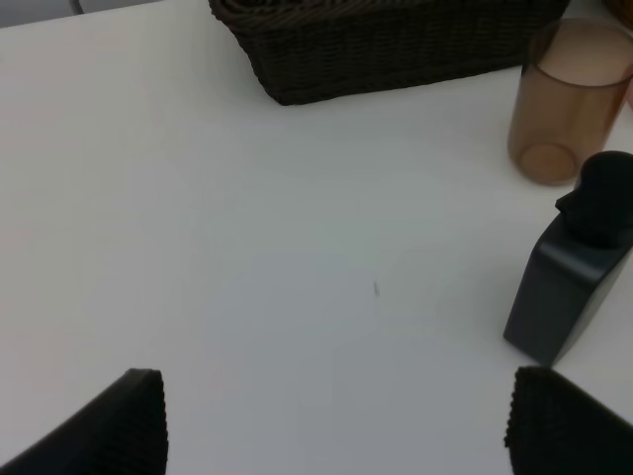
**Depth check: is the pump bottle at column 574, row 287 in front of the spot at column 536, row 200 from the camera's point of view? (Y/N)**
Y

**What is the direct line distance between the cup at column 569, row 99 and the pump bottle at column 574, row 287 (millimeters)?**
136

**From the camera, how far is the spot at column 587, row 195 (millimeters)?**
268

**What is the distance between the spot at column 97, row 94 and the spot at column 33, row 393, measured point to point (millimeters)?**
261

